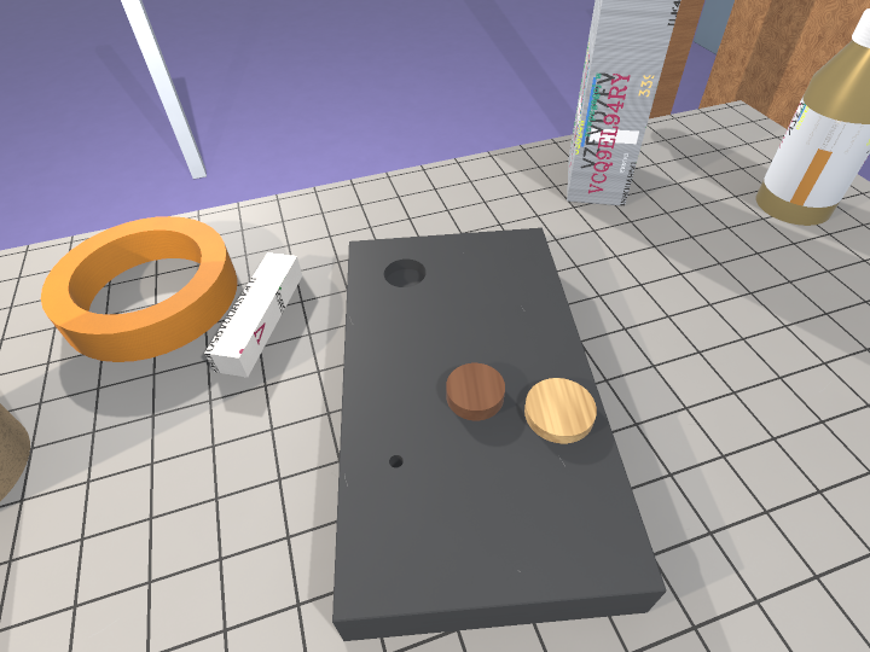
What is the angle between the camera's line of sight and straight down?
Roughly 42°.

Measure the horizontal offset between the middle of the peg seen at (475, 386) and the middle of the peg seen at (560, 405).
Roughly 39 millimeters.

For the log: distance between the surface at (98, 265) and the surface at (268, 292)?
Roughly 120 millimeters.

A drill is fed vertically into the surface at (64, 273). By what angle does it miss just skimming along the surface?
Roughly 89°.

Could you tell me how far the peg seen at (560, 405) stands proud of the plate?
Roughly 6 millimeters.

